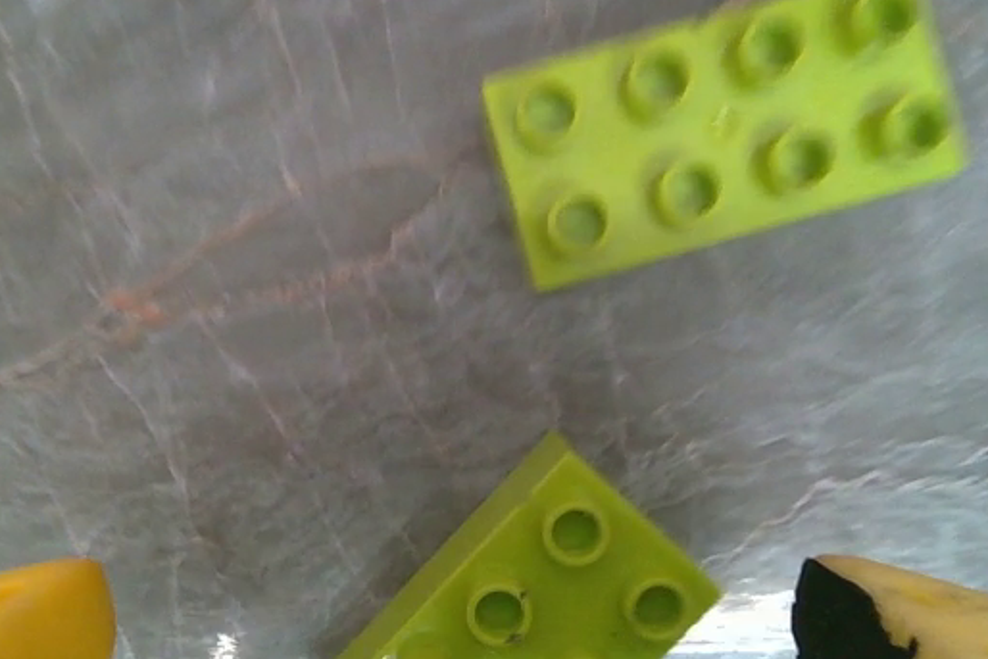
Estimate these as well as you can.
axial distance tip to the lime green lego located at (691,135): 40 mm
lateral correction for the lime green lego located at (691,135): Right
